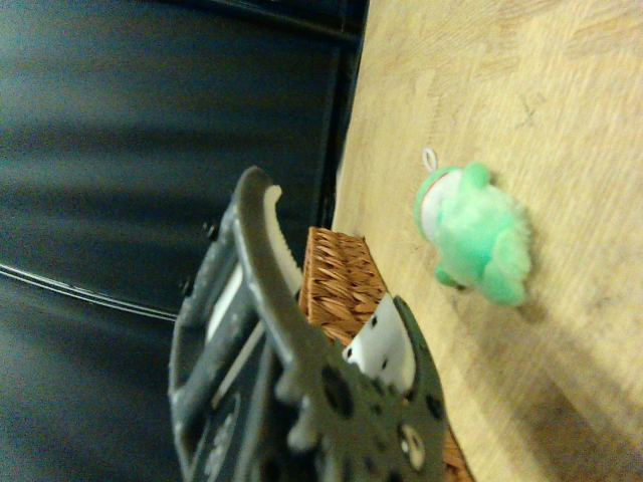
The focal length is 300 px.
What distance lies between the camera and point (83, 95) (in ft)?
2.048

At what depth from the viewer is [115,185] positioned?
0.643m

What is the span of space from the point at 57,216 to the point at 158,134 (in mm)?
268

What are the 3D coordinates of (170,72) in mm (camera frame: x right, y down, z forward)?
(-233, -306, 613)

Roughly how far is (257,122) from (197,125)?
0.387ft

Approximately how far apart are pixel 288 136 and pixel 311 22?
0.213 meters

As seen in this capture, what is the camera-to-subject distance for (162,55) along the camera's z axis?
24.19 inches

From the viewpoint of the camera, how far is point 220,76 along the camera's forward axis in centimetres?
60.8

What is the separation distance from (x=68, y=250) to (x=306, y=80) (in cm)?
59.0

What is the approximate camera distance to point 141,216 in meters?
0.649

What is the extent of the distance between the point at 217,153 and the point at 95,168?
245 millimetres

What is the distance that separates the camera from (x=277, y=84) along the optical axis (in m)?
0.600

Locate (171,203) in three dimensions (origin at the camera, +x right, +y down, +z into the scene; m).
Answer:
(-0.241, -0.051, 0.641)

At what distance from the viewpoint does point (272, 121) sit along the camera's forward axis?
60.9 cm

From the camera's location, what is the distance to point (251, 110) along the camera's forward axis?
608mm

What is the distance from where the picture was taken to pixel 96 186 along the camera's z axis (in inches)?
25.41

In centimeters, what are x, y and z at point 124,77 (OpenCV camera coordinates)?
(-32.2, -29.7, 61.6)
